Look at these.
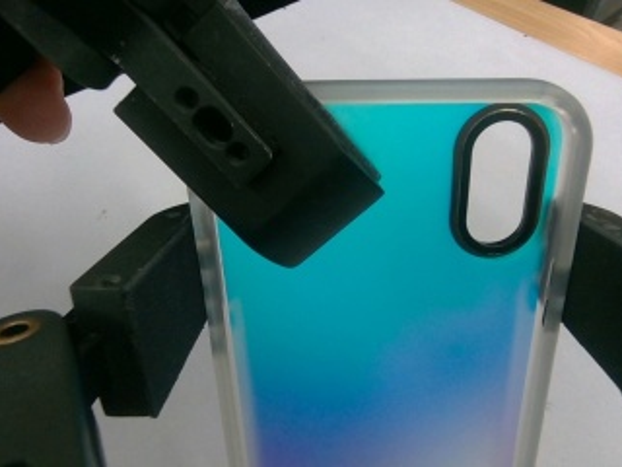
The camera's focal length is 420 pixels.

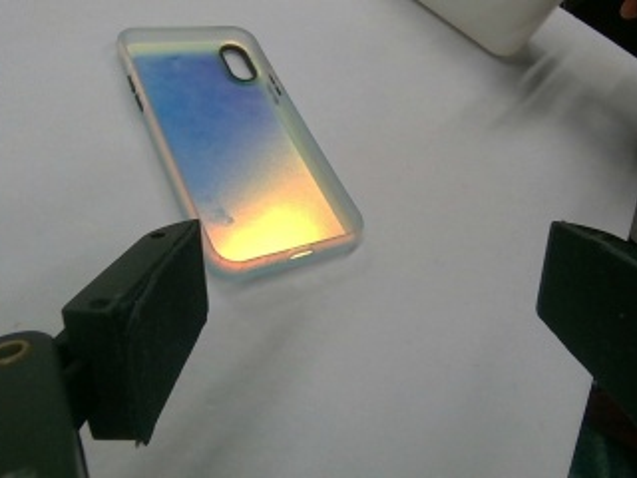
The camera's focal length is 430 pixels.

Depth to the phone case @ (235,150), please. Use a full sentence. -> The distance between the camera and the phone case @ (235,150) comes out to 21.1 centimetres.
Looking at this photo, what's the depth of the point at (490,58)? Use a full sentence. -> Along the camera's viewing axis, the point at (490,58) is 35.1 centimetres out.
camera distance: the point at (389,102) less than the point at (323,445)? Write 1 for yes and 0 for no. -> 0
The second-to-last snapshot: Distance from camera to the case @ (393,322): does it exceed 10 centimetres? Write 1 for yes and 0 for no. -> 0
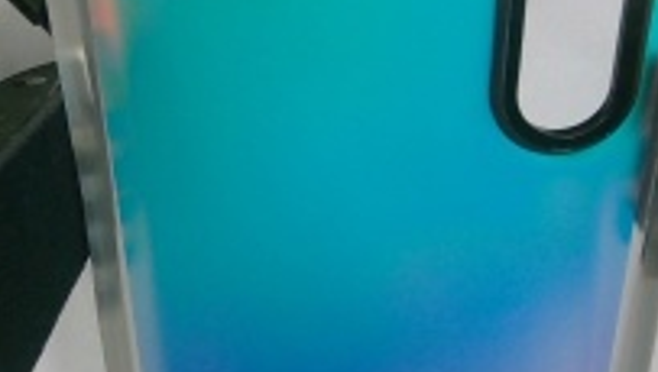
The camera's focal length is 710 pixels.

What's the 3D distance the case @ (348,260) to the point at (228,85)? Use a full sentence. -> A string stretched from the case @ (348,260) to the point at (228,85) would measure 2.5 centimetres.
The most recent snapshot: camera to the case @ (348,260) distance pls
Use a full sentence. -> The case @ (348,260) is at a depth of 8.3 centimetres.
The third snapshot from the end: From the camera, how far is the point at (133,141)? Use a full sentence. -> From the lens, the point at (133,141) is about 32.8 centimetres away.
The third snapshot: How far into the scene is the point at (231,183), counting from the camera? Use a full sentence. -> The distance between the camera and the point at (231,183) comes out to 7.9 centimetres.
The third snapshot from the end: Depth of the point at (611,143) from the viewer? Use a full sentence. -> From where the picture was taken, the point at (611,143) is about 26.7 centimetres away.
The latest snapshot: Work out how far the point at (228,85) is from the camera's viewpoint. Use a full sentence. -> The depth of the point at (228,85) is 7.2 centimetres.
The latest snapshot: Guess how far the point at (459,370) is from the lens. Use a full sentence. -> The point at (459,370) appears at a camera distance of 9.2 centimetres.
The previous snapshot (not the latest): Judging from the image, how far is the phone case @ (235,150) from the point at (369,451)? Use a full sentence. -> The point at (369,451) lies at a distance from the phone case @ (235,150) of about 14.5 centimetres.
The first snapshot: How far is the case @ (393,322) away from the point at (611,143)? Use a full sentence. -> The 3D distance between the case @ (393,322) and the point at (611,143) comes to 27.5 centimetres.
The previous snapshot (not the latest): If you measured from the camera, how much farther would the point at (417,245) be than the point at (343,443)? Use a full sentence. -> Relative to the point at (343,443), the point at (417,245) is further back by 6.2 centimetres.
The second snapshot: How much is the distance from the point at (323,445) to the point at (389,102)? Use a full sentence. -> The segment joining the point at (323,445) and the point at (389,102) has a length of 20.6 centimetres.
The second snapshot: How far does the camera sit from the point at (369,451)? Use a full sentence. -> The distance between the lens and the point at (369,451) is 15.4 centimetres.
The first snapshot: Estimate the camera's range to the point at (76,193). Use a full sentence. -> Along the camera's viewing axis, the point at (76,193) is 30.1 centimetres out.
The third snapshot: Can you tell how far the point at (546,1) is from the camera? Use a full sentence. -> The camera is separated from the point at (546,1) by 30.5 centimetres.
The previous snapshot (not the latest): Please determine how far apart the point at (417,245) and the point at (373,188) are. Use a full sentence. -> The vector from the point at (417,245) to the point at (373,188) has a length of 3.9 centimetres.
